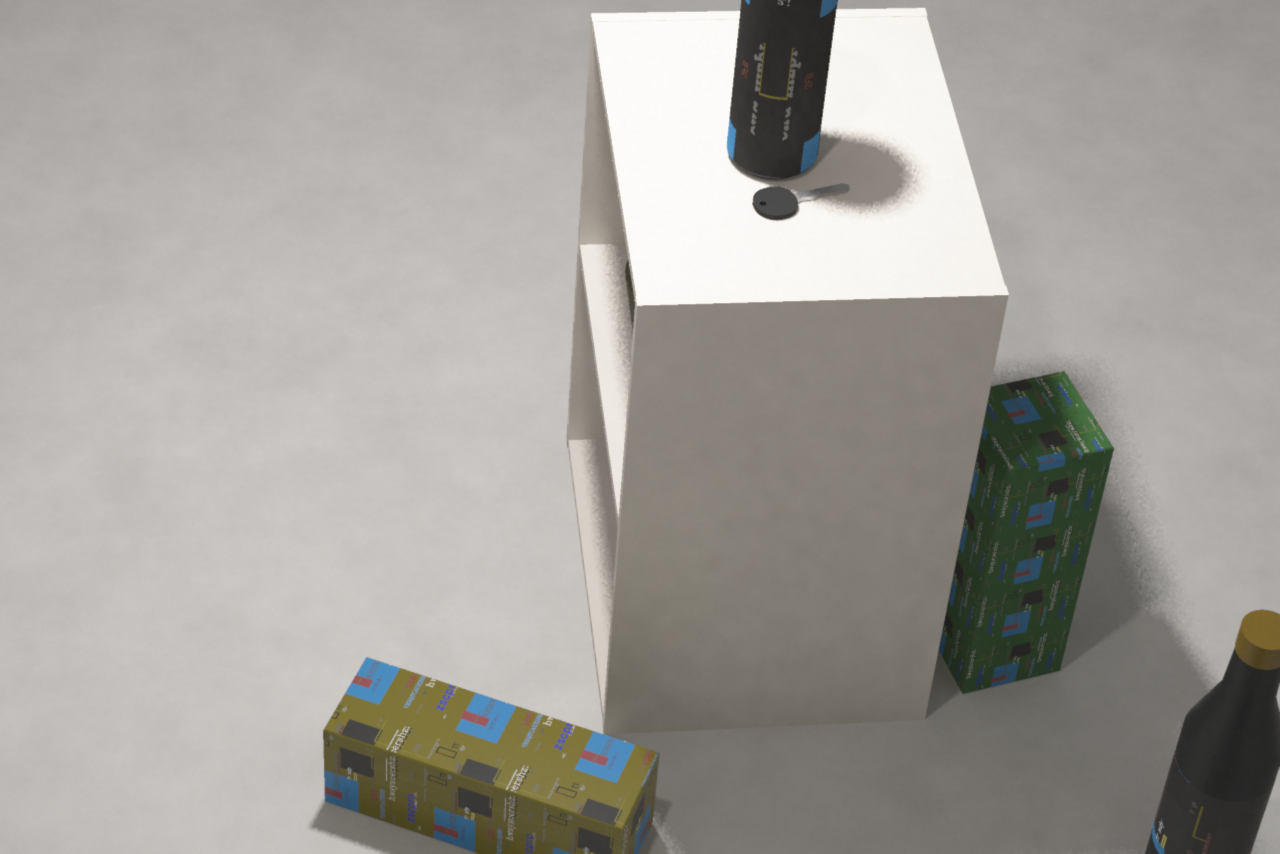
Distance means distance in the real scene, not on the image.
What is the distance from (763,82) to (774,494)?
9.69 inches

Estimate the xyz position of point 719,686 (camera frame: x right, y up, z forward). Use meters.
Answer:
(0.050, -0.162, 1.832)

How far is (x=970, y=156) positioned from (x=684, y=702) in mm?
635

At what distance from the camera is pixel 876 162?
1.698 meters

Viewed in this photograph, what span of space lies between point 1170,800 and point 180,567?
661 mm

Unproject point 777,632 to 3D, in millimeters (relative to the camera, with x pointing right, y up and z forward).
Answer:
(85, -126, 1802)

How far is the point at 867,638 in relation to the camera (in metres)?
1.815

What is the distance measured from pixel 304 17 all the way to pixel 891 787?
88.0cm

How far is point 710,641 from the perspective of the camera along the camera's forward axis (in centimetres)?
180.1

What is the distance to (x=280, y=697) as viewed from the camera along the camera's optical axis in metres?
1.859

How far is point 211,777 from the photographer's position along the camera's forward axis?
5.939ft

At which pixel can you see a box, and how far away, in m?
(1024, 533), 1.797 m

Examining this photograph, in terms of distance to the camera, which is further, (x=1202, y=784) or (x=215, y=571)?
(x=215, y=571)

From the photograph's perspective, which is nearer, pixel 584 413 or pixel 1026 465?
pixel 1026 465

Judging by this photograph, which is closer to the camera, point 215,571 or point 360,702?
point 360,702

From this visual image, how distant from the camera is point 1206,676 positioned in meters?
1.918

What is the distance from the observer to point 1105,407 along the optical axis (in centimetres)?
209.5

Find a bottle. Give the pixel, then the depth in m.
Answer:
(1226,753), 1.677 m

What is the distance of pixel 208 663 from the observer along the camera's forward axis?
1876 mm
